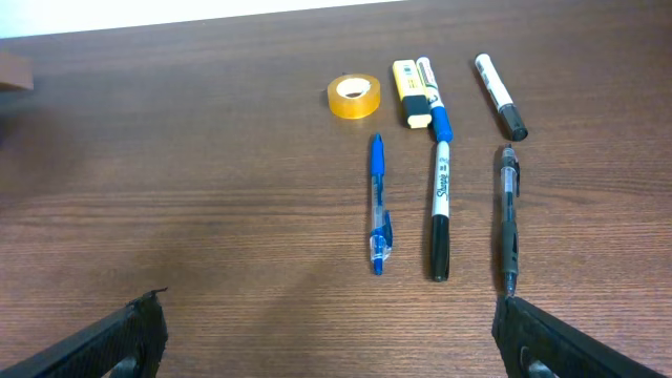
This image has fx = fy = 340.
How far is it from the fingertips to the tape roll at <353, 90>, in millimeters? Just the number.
294
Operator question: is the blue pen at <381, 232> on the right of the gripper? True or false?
true
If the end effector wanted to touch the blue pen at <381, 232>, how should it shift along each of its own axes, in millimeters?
right: 34, down: 60, forward: 139
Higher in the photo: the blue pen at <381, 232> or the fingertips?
the blue pen at <381, 232>
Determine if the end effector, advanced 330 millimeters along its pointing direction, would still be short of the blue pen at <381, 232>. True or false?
false
